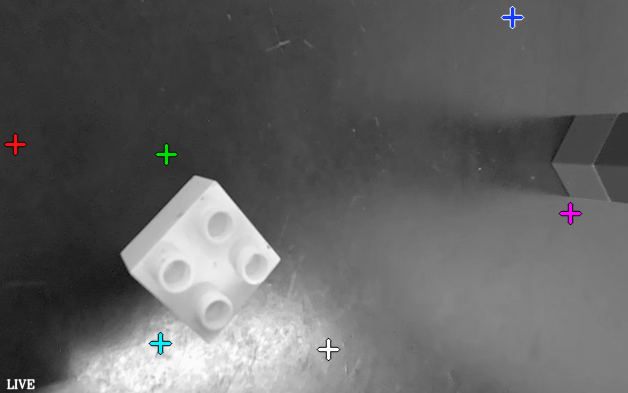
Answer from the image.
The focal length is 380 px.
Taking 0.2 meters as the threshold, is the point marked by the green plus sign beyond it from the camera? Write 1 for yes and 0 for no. 0
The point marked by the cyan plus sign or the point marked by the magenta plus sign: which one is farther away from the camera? point marked by the magenta plus sign
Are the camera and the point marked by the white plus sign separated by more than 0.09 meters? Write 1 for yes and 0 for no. 1
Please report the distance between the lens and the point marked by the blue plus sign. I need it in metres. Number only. 0.190
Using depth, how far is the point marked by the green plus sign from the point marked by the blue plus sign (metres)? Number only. 0.167
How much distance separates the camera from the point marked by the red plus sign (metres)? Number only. 0.086
